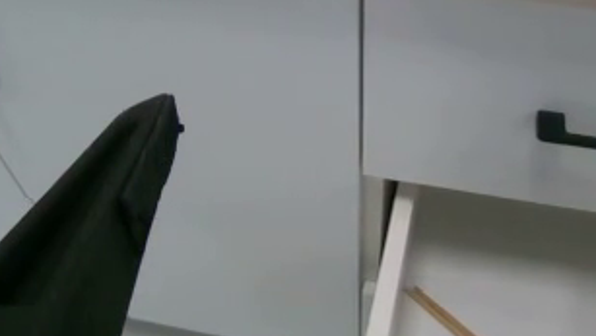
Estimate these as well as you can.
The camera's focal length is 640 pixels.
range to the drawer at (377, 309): 49 centimetres
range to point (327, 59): 44 centimetres
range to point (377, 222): 57 centimetres
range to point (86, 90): 53 centimetres
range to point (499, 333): 60 centimetres
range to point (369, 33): 41 centimetres
